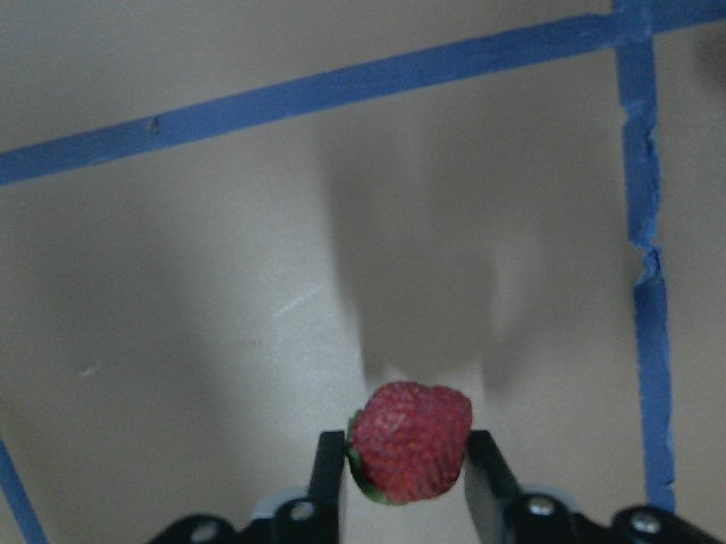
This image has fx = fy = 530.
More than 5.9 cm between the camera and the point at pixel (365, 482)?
Yes

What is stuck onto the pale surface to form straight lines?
blue tape

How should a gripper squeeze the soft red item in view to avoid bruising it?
gently, with light pressure

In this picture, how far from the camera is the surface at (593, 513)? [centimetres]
I'd say 18.1 cm.

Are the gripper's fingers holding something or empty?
The fingers are closed around a strawberry.

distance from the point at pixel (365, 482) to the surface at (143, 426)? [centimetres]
My estimate is 9.1 cm.

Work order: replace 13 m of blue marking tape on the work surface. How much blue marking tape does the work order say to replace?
13 m

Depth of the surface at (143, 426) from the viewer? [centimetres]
Roughly 18.8 cm from the viewpoint.

